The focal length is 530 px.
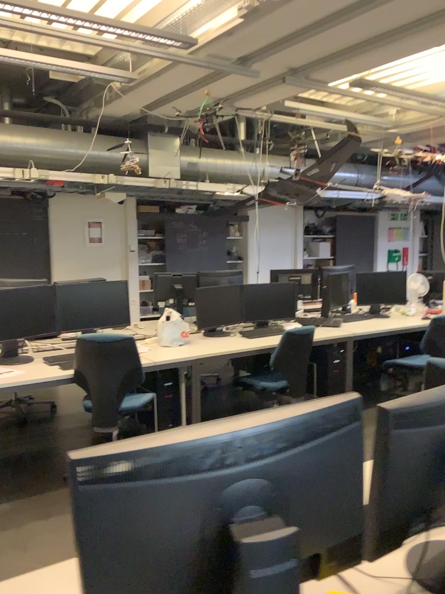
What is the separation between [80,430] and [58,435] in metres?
0.18

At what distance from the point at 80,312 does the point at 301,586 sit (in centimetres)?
305

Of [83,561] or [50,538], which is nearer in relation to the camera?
[83,561]

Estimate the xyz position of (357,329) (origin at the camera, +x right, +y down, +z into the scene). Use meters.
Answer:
(1.20, 0.30, 4.77)

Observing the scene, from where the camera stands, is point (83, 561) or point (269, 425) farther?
point (269, 425)

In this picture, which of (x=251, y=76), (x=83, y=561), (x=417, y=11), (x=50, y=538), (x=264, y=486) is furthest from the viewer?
(x=251, y=76)

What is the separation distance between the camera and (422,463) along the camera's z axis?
1171 millimetres

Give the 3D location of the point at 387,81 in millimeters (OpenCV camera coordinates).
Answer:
(1326, -1734, 4311)

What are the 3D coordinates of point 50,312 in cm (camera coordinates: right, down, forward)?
(-122, 11, 379)

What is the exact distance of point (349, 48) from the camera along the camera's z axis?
3.66m

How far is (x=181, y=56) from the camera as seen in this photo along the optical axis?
3761mm

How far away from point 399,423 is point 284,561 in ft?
1.43

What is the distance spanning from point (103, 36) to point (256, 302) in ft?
8.32

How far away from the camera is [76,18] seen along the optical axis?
10.1 feet

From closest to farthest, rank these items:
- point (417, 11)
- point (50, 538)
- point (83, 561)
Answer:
point (83, 561), point (50, 538), point (417, 11)

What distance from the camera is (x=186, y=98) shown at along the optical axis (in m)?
4.92

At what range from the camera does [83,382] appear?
3.21 metres

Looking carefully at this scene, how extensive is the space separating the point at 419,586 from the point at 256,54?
3438 mm

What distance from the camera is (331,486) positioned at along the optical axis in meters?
0.99

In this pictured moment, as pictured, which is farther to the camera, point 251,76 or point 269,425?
point 251,76

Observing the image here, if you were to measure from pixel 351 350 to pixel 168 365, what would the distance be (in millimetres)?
1819

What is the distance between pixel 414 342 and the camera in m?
4.93

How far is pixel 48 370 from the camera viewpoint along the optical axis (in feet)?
11.2
